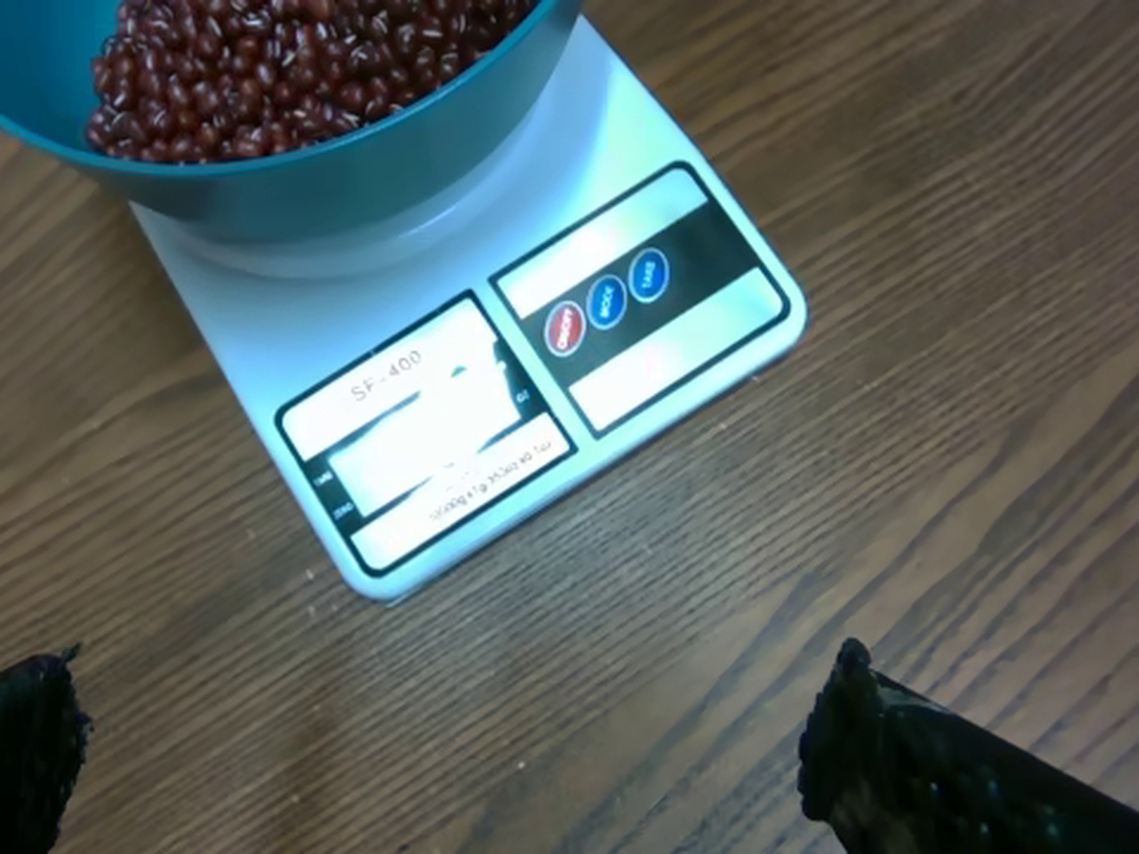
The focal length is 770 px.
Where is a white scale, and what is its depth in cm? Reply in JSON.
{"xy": [463, 347], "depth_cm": 21.8}
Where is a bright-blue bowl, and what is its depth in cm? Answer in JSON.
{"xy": [10, 48], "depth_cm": 18.9}
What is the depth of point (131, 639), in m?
0.227
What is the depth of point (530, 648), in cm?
21.4
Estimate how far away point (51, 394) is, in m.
0.250
